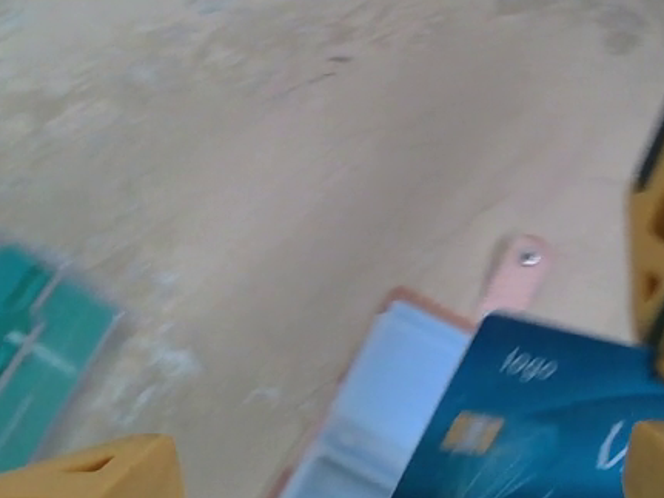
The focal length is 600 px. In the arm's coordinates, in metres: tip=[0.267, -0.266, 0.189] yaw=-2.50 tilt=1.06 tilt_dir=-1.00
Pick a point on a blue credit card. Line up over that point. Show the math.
Blue credit card: pixel (567, 444)
Where the gripper would land: (375, 495)
Gap right in the picture ≈ 0.040 m
Gap up in the picture ≈ 0.010 m
Picture right, in the arm's axes = (cos(yaw), sin(yaw)) = (cos(-2.50), sin(-2.50)) = (-0.801, -0.598)
Picture up, in the arm's axes = (-sin(yaw), cos(yaw)) = (0.598, -0.801)
Move = gap right × picture right + gap up × picture up = 0.040 × (-0.801, -0.598) + 0.010 × (0.598, -0.801) = (-0.026, -0.032) m
Target = tip + move = (0.267, -0.266) + (-0.026, -0.032) = (0.241, -0.298) m
Length of the move = √((-0.026)² + (-0.032)²) = 0.041 m
Lined up already (within 0.02 m)? 0.041 ≥ 0.02, so no
